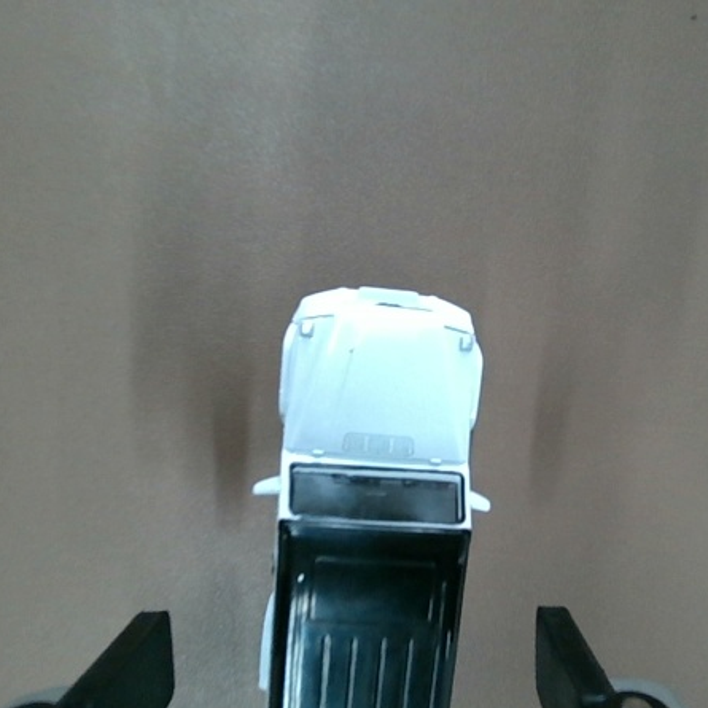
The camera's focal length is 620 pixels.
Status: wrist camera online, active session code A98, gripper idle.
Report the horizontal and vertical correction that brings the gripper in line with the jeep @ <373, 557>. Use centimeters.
0.6 right / 3.1 up
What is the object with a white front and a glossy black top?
It is a toy vehicle resembling a jeep.
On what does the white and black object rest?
A plain brownish surface
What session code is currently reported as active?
A98
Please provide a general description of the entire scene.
A white toy vehicle with a black roof is seen from above on a plain, brownish surface. Two dark gripper fingers are visible at the lower left and lower right edges of the photo. Soft shadows fall across the surface on either side of the vehicle.
